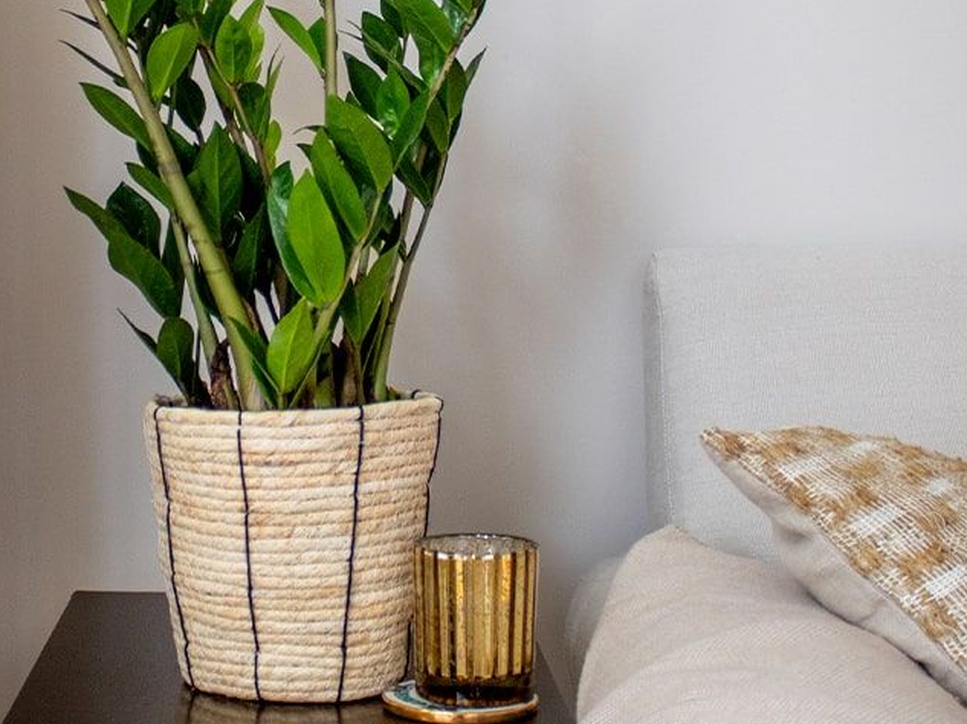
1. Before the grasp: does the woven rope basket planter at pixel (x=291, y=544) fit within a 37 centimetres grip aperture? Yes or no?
Yes.
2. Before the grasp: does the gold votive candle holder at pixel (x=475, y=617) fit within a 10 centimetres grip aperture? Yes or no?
Yes.
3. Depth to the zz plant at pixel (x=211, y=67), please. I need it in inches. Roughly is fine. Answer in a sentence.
The distance from the camera to the zz plant at pixel (x=211, y=67) is 65 inches.
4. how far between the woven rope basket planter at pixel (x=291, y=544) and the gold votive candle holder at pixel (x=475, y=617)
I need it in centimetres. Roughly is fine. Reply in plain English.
Straight-line distance, the woven rope basket planter at pixel (x=291, y=544) to the gold votive candle holder at pixel (x=475, y=617): 13 centimetres.
